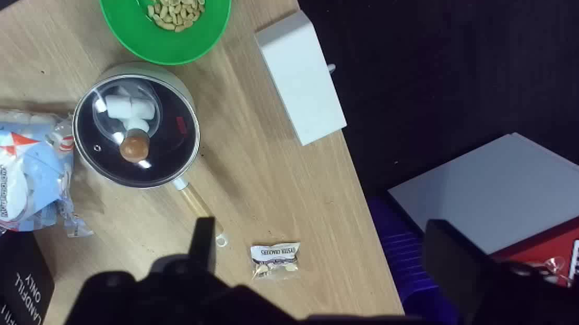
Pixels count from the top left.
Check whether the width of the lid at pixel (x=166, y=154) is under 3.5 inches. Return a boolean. False
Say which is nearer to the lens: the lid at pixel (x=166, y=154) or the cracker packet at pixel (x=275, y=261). The lid
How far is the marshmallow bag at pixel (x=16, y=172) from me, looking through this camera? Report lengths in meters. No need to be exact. 0.53 meters
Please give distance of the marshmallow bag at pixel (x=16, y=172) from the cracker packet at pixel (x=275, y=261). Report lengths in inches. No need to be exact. 19 inches
